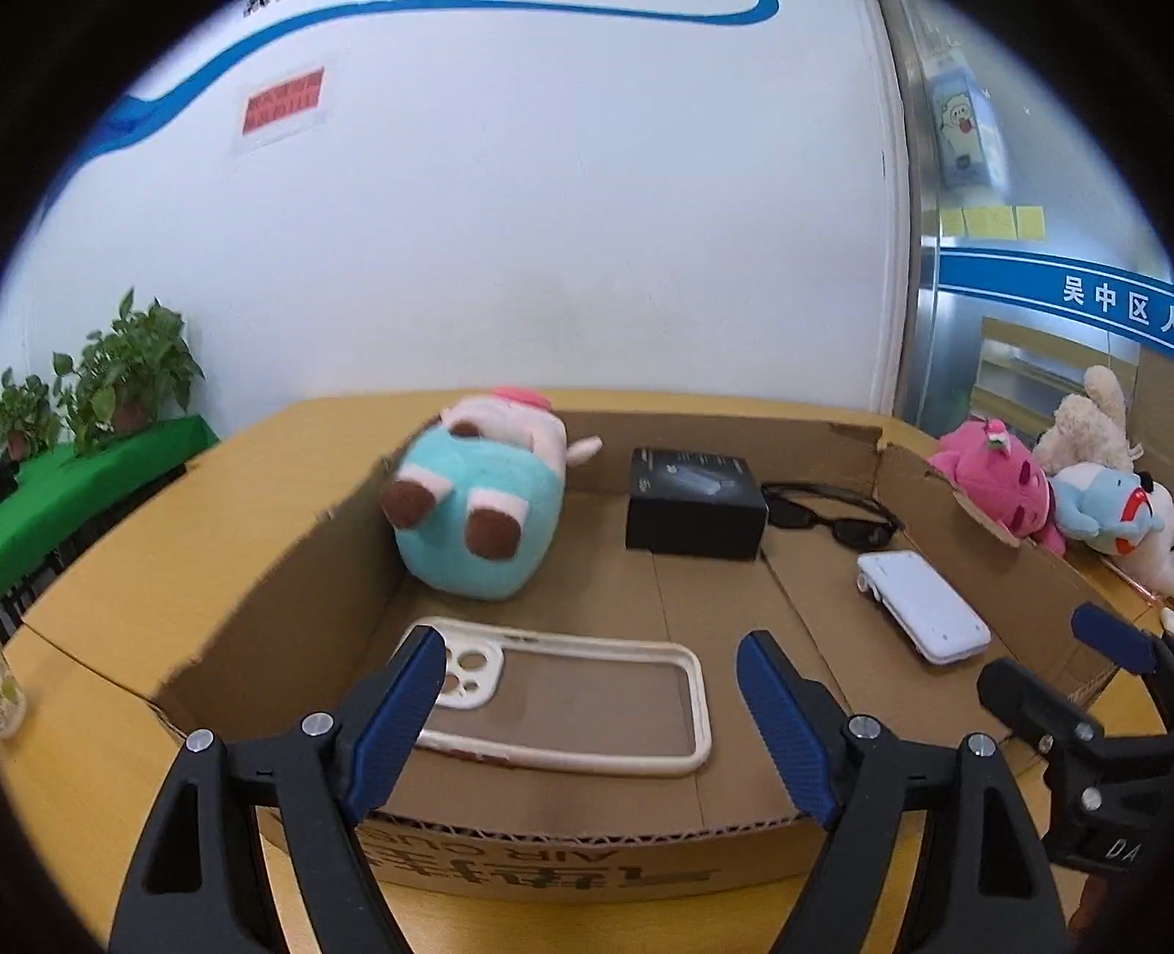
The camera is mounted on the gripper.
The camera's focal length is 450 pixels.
The real-world width of the black box at column 693, row 505 is close to 0.097 metres.
Between the black box at column 693, row 505 and the shallow cardboard box at column 241, row 609, the one lying at greater depth is the black box.
From the shallow cardboard box at column 241, row 609 to the black box at column 693, row 505 it is 0.269 metres.
